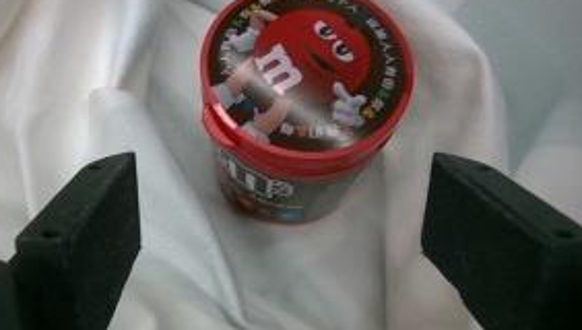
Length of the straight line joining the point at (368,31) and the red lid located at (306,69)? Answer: 2.5 centimeters
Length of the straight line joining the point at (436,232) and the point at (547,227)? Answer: 2.4 centimeters
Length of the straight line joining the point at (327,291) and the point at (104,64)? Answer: 12.8 centimeters
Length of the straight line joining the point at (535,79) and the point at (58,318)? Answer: 21.9 centimeters
